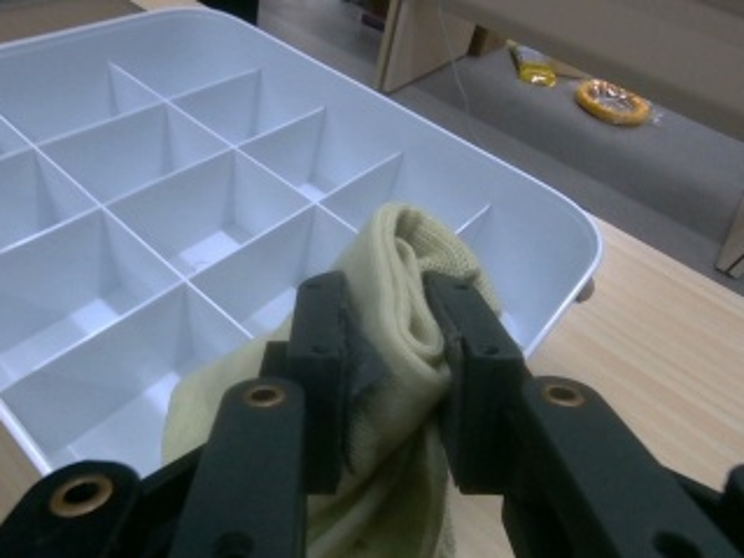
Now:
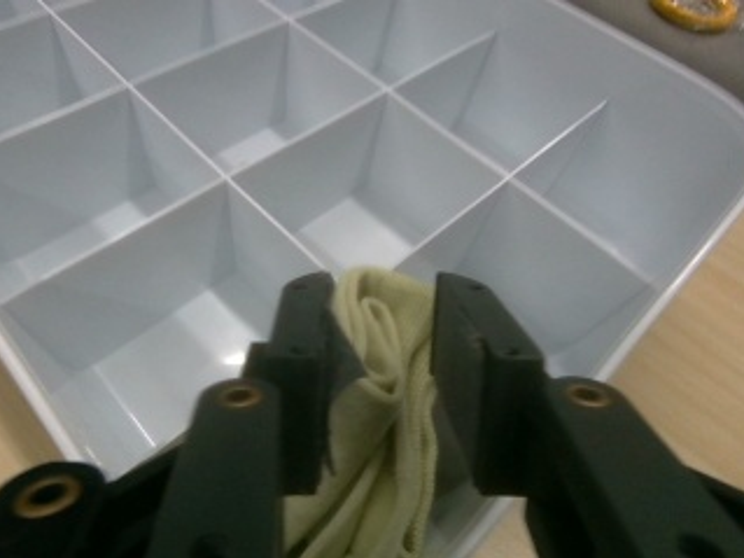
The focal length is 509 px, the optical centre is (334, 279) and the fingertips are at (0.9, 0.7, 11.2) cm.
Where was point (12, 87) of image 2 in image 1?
[0, 208]
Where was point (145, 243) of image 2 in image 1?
[119, 336]
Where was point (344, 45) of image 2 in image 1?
[281, 166]
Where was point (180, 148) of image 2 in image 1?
[145, 255]
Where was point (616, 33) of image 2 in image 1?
[489, 154]
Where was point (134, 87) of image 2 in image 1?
[106, 208]
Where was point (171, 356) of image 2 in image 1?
[139, 431]
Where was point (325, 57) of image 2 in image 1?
[265, 176]
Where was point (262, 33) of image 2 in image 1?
[212, 159]
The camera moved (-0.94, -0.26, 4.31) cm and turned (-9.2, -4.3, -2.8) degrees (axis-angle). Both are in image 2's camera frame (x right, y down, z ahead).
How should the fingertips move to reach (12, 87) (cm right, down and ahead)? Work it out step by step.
In image 1: (0, 208)
Lens distortion: small
With the camera's turn undone = (0, 208) rotated by (9.2, 4.3, 2.8) degrees = (47, 112)
Disparity in x = 47 - 12 = 35 px
Pixels from centre = 47 - 334 = -287 px
Depth = (focal length · move right - pixels from centre · move ahead) / disparity = (509 · (-0.94) - (-287) · 4.31) / 35 = (-478.46 - (-1236.97)) / 35 = 758.51 / 35 = 21.7 cm
Right of the camera ≈ -13.9 cm
Down from the camera ≈ -8.3 cm
From the fingertips = (right, down, depth) - fingertips = (-13.9, -8.3, 21.7) - (0.9, 0.7, 11.2) = (-14.8, -9.0, 10.5) cm
Is that point where the fingertips would close? no
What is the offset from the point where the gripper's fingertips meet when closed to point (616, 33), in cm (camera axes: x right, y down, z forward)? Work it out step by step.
In image 1: (489, 154)
Lens distortion: small
With the camera's turn undone = (489, 154) rotated by (9.2, 4.3, 2.8) degrees = (550, 68)
Disparity in x = 550 - 616 = -66 px
Pixels from centre = 550 - 334 = 216 px
Depth = (focal length · move right - pixels from centre · move ahead) / disparity = (509 · (-0.94) - 216 · 4.31) / (-66) = (-478.46 - 930.96) / (-66) = -1409.42 / (-66) = 21.4 cm
Right of the camera ≈ 12.0 cm
Down from the camera ≈ -10.5 cm
From the fingertips = (right, down, depth) - fingertips = (12.0, -10.5, 21.4) - (0.9, 0.7, 11.2) = (11.1, -11.2, 10.2) cm
Is that point where the fingertips would close? no
